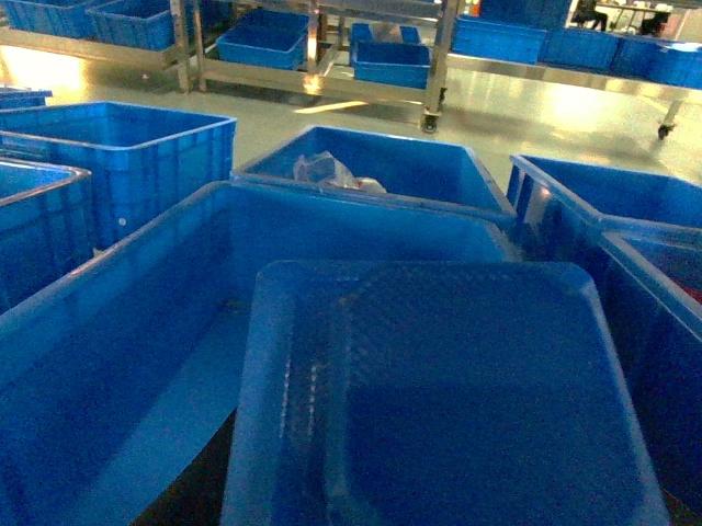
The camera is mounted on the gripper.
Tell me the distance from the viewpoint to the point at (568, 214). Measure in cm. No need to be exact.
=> Somewhere near 61 cm.
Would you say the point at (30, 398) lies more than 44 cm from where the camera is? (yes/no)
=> no
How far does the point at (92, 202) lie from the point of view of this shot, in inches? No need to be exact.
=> It's about 25 in away.
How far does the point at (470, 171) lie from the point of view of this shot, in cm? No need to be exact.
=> Roughly 81 cm.
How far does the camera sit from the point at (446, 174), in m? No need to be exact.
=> It's 0.94 m away.
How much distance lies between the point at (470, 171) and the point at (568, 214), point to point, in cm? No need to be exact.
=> Roughly 24 cm in a straight line.
